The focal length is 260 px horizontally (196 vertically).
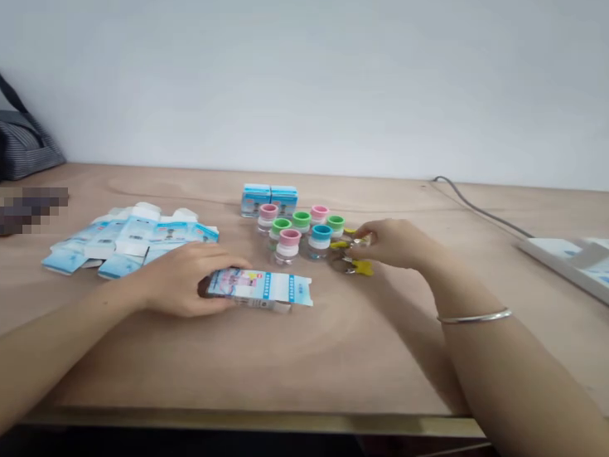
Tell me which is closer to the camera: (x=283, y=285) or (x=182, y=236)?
(x=283, y=285)

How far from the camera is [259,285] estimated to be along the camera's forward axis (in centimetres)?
29.8

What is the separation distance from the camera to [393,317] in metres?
0.350

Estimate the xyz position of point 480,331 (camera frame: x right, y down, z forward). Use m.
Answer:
(0.145, 0.112, 0.281)

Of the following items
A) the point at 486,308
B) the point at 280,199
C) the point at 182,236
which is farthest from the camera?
the point at 280,199

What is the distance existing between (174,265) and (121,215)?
0.203m

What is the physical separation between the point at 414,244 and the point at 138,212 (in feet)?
1.215

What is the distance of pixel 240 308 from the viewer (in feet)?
1.023

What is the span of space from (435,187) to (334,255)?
482 mm

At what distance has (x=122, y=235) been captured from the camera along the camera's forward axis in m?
0.315

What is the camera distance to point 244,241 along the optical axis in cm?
42.2

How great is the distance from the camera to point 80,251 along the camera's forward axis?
301 mm

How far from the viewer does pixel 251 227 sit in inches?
18.04

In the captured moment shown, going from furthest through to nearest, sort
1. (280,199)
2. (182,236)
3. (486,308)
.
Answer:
(280,199) → (182,236) → (486,308)

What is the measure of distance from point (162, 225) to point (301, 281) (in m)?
0.229

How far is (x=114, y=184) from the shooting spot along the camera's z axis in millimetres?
496

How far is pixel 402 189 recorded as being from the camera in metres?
0.714

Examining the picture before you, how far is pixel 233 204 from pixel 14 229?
1.162 feet

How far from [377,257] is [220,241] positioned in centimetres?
22.6

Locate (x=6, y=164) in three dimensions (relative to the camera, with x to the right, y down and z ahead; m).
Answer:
(-0.606, -0.167, 0.416)

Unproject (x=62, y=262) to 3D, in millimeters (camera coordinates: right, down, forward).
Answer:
(-298, 58, 287)

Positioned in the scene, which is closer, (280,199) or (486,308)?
(486,308)
